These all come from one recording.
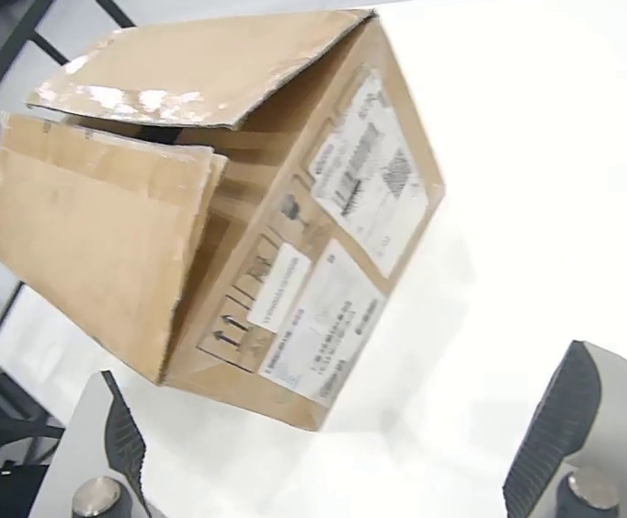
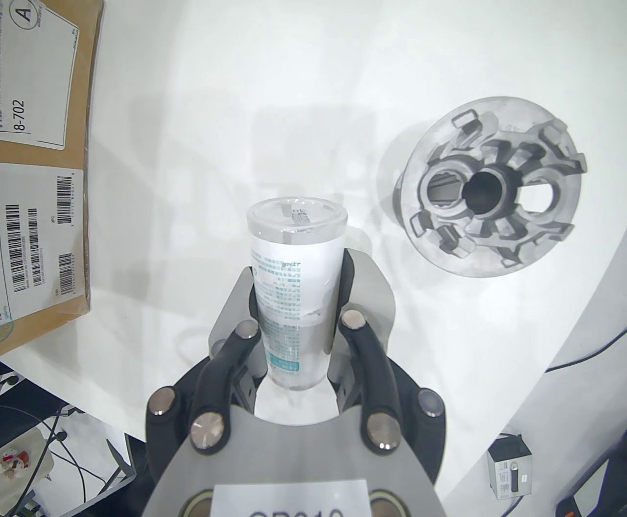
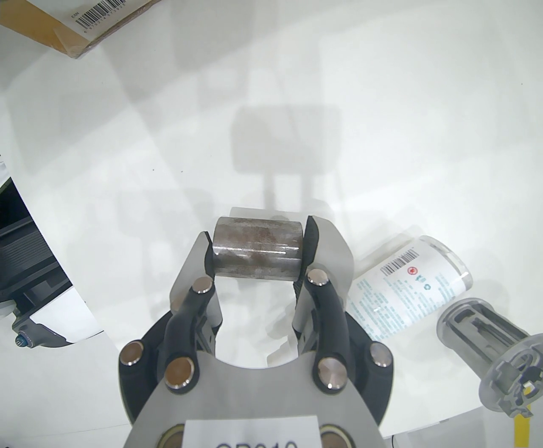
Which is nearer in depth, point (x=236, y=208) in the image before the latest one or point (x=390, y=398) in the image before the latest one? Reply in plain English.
Point (x=390, y=398) in the image before the latest one is closest.
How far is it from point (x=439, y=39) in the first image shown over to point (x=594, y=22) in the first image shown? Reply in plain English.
About 14.6 cm, straight-line.
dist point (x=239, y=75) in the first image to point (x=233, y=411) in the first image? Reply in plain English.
27.0 cm
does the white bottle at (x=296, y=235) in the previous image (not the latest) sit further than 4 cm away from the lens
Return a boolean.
true
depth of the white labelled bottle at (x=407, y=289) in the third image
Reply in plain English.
Around 10.9 cm.
